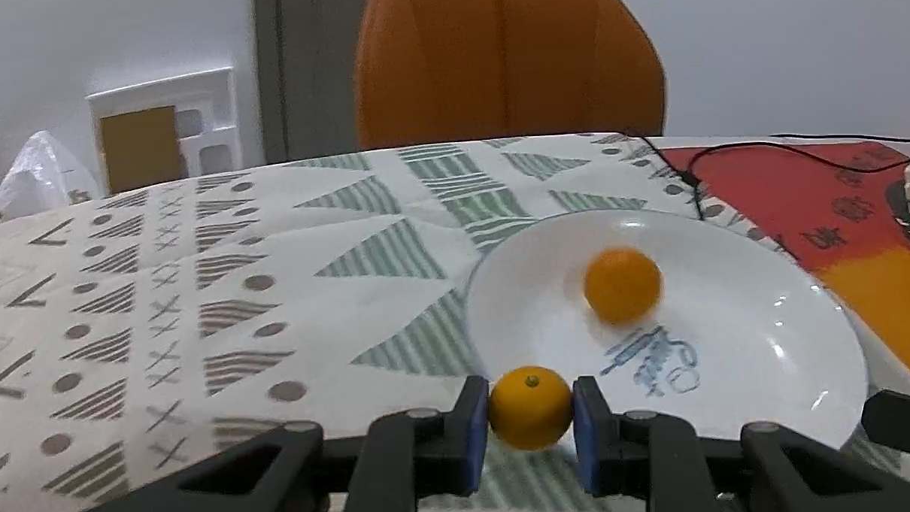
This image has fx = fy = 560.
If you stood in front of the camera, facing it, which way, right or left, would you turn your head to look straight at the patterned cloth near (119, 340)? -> Right
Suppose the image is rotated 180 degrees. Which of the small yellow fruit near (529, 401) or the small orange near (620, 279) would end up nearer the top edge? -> The small yellow fruit
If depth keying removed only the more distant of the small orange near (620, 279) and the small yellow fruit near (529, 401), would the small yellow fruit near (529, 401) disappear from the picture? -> No
